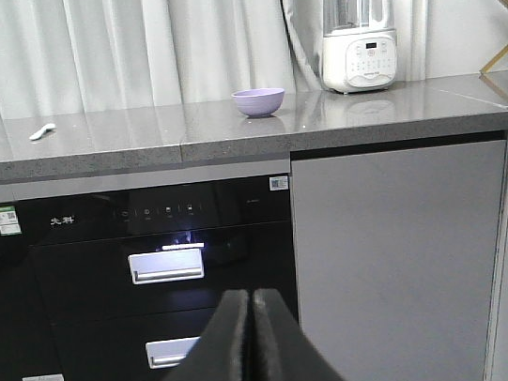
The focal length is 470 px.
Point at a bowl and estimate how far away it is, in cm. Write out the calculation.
Location: (257, 102)
Edges: (236, 102), (281, 102)
Apparent size = 281 - 236 = 45 px
True size: about 11.1 cm
Distance from the camera = focal length * true size / apparent size = 470 * 11.1 / 45 = 115.9 cm
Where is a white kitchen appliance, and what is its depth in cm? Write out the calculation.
Location: (360, 34)
Edges: (323, 45), (395, 45)
Apparent size = 395 - 323 = 72 px
True size: about 21.2 cm
Distance from the camera = focal length * true size / apparent size = 470 * 21.2 / 72 = 138.4 cm
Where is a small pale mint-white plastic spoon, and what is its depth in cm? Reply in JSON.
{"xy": [47, 128], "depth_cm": 126.7}
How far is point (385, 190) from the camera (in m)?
1.03
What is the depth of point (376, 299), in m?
1.14
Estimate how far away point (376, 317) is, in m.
1.16
